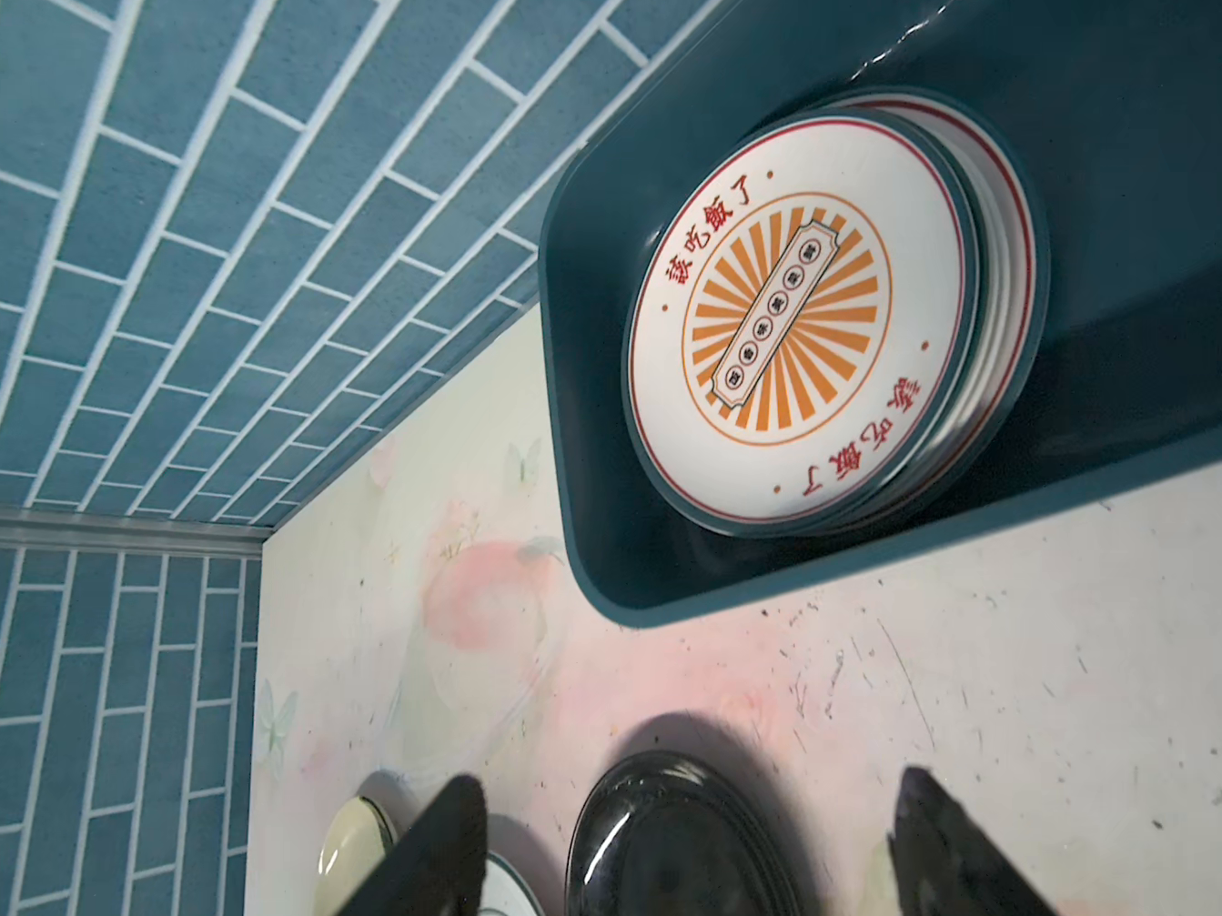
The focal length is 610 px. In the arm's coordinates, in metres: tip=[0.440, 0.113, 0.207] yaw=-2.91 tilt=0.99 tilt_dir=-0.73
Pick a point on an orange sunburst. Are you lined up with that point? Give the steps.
Orange sunburst: at (793, 325)
Spot straight below the gripper: (1001, 708)
Offset right in the image: about -0.054 m
Offset up in the image: about 0.153 m
Image right, in the arm's axes = (cos(yaw), sin(yaw)) = (cos(-2.91), sin(-2.91)) = (-0.973, -0.230)
Image up, in the arm's axes = (-sin(yaw), cos(yaw)) = (0.230, -0.973)
Move = offset right * image right + offset up * image up = -0.054 * (-0.973, -0.230) + 0.153 * (0.230, -0.973) = (0.088, -0.136) m
New position = tip + move = (0.440, 0.113) + (0.088, -0.136) = (0.528, -0.023) m
Length of the move = sqrt(0.088^2 + (-0.136)^2) = 0.162 m
Lined up (within 0.02 m)? 0.162 >= 0.02, so no
